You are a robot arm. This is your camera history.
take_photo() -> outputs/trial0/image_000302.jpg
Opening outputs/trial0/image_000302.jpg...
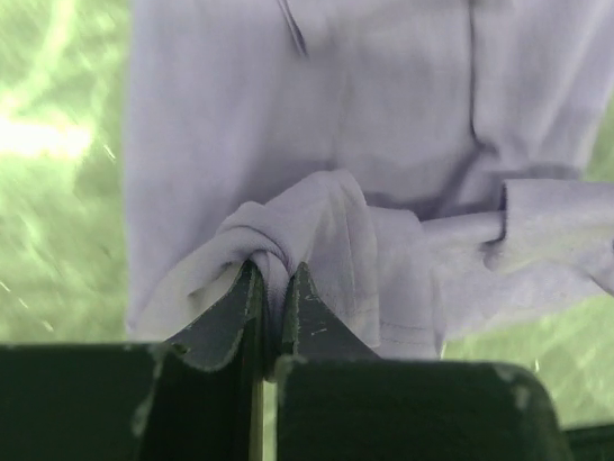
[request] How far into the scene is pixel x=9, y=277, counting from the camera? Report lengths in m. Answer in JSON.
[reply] {"result_m": 0.187}
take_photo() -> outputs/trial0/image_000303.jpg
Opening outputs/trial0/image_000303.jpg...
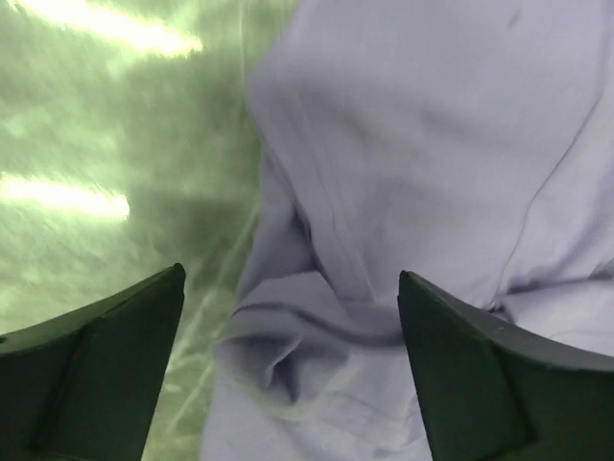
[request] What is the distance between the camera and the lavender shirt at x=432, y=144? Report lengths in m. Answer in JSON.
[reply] {"result_m": 0.173}
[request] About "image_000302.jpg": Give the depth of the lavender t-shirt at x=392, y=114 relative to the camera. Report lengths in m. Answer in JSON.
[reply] {"result_m": 0.204}
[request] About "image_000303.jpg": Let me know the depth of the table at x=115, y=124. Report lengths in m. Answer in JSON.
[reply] {"result_m": 0.150}
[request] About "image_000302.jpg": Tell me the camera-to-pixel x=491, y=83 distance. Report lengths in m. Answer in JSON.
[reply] {"result_m": 0.210}
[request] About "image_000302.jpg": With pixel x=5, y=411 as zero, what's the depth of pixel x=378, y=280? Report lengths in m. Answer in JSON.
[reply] {"result_m": 0.155}
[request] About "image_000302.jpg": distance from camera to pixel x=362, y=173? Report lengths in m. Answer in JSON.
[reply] {"result_m": 0.212}
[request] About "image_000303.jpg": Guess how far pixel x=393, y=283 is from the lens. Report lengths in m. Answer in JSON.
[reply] {"result_m": 0.193}
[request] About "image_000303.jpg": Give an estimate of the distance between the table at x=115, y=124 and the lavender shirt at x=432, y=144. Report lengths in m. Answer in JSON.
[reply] {"result_m": 0.137}
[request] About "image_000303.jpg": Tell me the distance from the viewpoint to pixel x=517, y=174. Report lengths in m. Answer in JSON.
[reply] {"result_m": 0.190}
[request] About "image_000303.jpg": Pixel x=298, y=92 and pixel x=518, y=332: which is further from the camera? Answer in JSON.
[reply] {"result": "pixel x=298, y=92"}
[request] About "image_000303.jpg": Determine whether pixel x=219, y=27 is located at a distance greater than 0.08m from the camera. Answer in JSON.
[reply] {"result": true}
